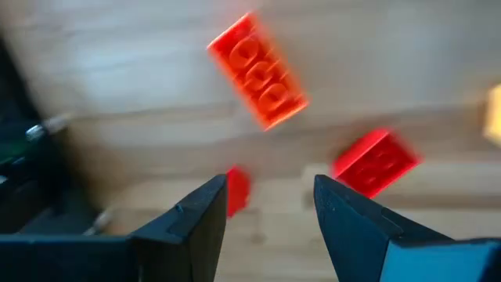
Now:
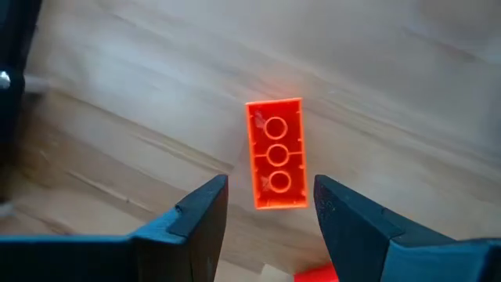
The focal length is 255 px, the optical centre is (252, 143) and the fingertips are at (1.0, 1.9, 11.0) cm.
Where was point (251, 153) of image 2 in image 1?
[239, 85]
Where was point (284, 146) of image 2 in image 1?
[263, 62]
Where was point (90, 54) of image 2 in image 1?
[76, 77]
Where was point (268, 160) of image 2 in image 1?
[256, 82]
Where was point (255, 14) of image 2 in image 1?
out of view
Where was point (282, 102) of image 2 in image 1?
[234, 27]
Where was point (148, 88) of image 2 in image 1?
[138, 76]
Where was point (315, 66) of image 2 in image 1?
out of view
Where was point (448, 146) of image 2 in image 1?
out of view
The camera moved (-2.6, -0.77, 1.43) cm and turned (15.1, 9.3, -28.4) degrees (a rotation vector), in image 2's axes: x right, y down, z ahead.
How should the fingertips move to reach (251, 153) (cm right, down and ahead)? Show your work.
Same point in image 1: (239, 85)
Lens distortion: small
With the camera's turn undone = (239, 85) rotated by (-15.1, -9.3, 28.4) degrees = (212, 141)
Parallax in x = 212 - 251 = -39 px
Pixels from centre = 212 - 252 = -40 px
Depth = (focal length * move right - pixels from centre * move ahead) / parallax = (255 * (-2.6) - (-40) * 1.43) / (-39) = (-663 - (-57.2)) / (-39) = -605.8 / (-39) = 15.5 cm
Right of the camera = (x - centre x) * depth / focal length = (251 - 252) * 15.5 / 255 = -0.1 cm
Down from the camera = (y - centre y) * depth / focal length = (153 - 143) * 15.5 / 255 = 0.6 cm
Offset = (right, down, depth) - fingertips = (-0.1, 0.6, 15.5) - (1.0, 1.9, 11.0) = (-1.1, -1.3, 4.5) cm
Between the fingers? no
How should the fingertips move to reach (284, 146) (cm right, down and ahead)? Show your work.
Same point in image 1: (263, 62)
Lens distortion: small
With the camera's turn undone = (263, 62) rotated by (-15.1, -9.3, 28.4) degrees = (243, 134)
Parallax in x = 243 - 284 = -41 px
Pixels from centre = 243 - 252 = -9 px
Depth = (focal length * move right - pixels from centre * move ahead) / parallax = (255 * (-2.6) - (-9) * 1.43) / (-41) = (-663 - (-12.87)) / (-41) = -650.13 / (-41) = 15.9 cm
Right of the camera = (x - centre x) * depth / focal length = (284 - 252) * 15.9 / 255 = 2.0 cm
Down from the camera = (y - centre y) * depth / focal length = (146 - 143) * 15.9 / 255 = 0.2 cm
Offset = (right, down, depth) - fingertips = (2.0, 0.2, 15.9) - (1.0, 1.9, 11.0) = (1.0, -1.7, 4.9) cm
Between the fingers? no
